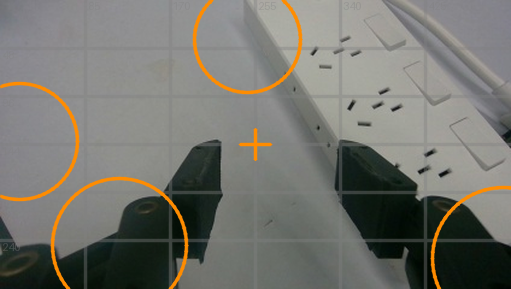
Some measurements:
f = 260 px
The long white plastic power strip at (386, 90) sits 0.160 m from the camera.
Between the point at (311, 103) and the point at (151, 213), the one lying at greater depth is the point at (311, 103).
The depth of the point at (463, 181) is 0.139 m.
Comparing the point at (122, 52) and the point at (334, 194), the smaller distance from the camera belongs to the point at (334, 194).
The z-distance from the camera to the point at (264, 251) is 0.153 m.
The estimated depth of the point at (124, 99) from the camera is 0.190 m.
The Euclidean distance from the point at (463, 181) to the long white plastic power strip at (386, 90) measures 0.065 m.
